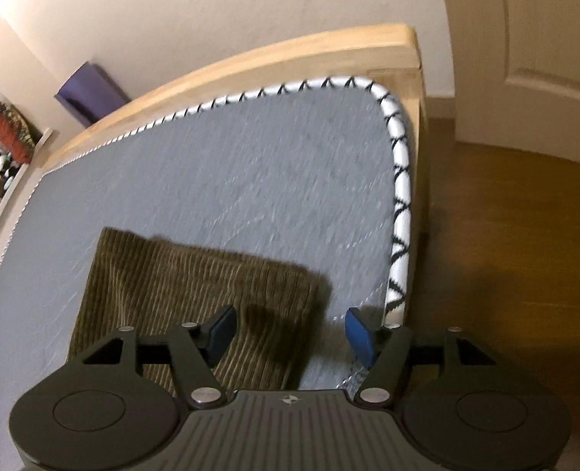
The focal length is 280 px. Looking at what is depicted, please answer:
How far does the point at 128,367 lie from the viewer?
62 millimetres

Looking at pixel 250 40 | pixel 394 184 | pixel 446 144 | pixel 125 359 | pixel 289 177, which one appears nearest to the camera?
pixel 125 359

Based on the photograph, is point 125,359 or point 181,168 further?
point 181,168

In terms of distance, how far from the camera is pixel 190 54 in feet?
2.313

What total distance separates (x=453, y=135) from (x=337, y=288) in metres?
0.865

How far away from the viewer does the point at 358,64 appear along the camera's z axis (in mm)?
273

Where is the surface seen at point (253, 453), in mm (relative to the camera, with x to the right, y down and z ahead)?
(-7, 39, 40)

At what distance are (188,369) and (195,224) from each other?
210 millimetres

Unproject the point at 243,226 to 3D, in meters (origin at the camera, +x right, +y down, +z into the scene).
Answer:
(-0.040, -0.008, 0.239)

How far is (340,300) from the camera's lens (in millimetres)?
180

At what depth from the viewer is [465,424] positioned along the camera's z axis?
40 mm

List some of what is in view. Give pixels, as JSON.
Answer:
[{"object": "pants", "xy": [187, 290]}, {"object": "door", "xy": [543, 65]}]

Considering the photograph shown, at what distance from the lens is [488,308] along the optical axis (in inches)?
21.08

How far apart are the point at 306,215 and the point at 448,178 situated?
27.01 inches

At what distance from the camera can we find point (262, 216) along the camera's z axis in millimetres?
237

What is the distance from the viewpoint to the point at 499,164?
0.672 meters

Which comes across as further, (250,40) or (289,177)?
(250,40)

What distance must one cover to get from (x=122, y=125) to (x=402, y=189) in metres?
0.549
